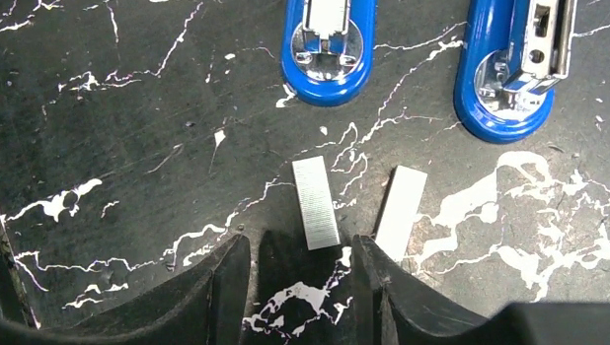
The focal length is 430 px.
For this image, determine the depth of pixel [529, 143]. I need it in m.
approx. 0.170 m
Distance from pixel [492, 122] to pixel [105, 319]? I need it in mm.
approx. 147 mm
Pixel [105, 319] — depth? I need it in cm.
approx. 7.5 cm
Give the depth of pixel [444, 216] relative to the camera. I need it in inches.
approx. 6.6 in
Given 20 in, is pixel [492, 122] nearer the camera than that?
yes
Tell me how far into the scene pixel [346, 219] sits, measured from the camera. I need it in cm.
approx. 17.0 cm
